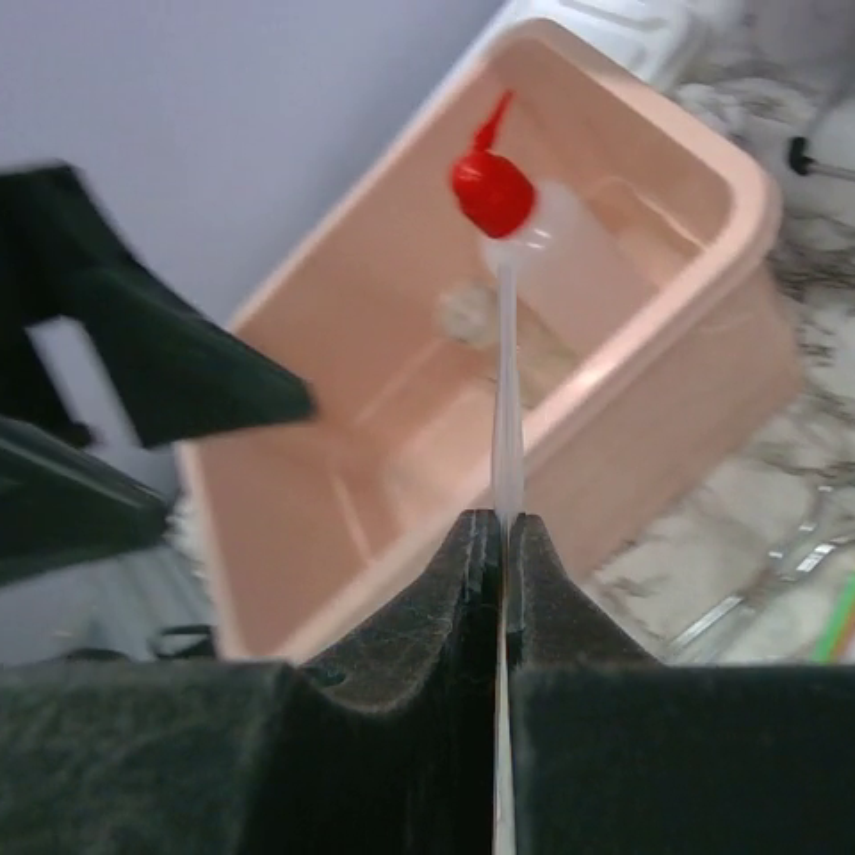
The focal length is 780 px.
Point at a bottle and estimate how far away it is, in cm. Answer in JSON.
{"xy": [579, 284], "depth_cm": 39.6}
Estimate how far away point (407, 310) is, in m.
0.461
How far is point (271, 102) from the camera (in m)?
0.622
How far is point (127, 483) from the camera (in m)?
0.182
